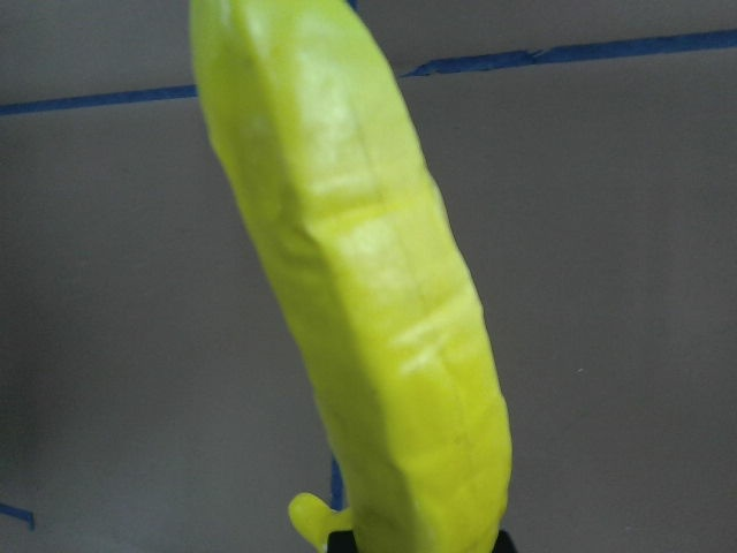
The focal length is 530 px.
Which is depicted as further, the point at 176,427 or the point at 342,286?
the point at 176,427

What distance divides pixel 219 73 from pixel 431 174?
26.8 cm

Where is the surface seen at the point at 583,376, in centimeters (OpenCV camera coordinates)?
(13.2, 6.3, 33.1)

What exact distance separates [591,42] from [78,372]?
0.49 metres

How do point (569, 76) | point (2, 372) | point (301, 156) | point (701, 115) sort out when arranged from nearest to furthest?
point (301, 156)
point (701, 115)
point (569, 76)
point (2, 372)

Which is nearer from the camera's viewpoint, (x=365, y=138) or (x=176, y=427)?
(x=365, y=138)

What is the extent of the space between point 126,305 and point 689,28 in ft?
1.51

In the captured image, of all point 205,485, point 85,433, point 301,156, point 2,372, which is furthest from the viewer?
point 2,372

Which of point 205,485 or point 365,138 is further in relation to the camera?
point 205,485

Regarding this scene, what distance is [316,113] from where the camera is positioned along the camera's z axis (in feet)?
0.35

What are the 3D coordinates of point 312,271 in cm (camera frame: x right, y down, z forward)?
(-1.2, -0.1, 11.1)

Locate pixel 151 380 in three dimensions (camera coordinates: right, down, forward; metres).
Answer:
(-0.188, 0.091, 0.459)

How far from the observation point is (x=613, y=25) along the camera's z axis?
0.32 m

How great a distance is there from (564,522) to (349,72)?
12.87 inches

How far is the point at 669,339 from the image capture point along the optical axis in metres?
0.31

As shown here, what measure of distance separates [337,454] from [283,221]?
0.185ft

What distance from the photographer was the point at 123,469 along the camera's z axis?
473 mm

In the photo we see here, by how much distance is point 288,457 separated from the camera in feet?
1.34

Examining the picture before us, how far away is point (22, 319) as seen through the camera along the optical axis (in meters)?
0.52

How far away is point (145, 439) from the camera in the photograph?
462mm

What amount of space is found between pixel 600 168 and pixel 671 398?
0.468ft

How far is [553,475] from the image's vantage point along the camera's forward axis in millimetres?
339

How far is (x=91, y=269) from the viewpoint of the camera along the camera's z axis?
18.93 inches
